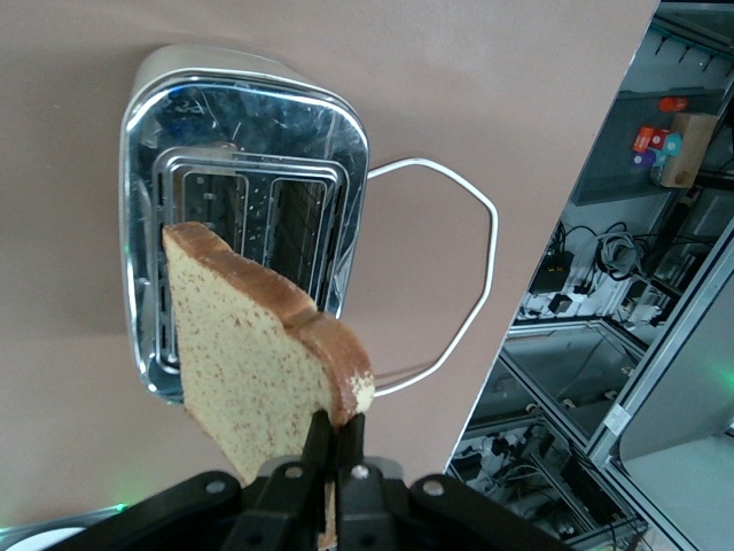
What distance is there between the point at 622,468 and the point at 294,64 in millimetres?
1402

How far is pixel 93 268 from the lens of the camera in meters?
0.44

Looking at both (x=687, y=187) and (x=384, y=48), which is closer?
(x=384, y=48)

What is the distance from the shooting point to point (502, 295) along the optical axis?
2.283 feet

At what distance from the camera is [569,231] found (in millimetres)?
1633

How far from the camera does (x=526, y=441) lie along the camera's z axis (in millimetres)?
2393

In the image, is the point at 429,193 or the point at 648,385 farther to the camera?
the point at 648,385

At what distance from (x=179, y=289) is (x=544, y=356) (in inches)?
89.10

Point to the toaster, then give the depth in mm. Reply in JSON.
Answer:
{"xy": [248, 219], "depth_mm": 288}

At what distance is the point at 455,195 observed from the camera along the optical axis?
1.854ft

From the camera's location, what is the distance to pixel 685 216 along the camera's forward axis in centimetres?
184.4

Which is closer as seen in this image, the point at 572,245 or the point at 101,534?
the point at 101,534

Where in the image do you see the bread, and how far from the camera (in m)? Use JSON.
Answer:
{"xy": [258, 357], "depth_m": 0.173}

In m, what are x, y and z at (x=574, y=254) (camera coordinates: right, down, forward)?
(0.787, -0.090, 1.707)

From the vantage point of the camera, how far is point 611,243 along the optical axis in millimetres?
1753

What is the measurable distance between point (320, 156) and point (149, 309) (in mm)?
154

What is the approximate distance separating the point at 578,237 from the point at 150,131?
1702 millimetres

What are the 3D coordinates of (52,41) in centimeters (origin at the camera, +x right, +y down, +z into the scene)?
(-24.7, -18.3, 34.2)

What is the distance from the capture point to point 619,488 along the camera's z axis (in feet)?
4.16
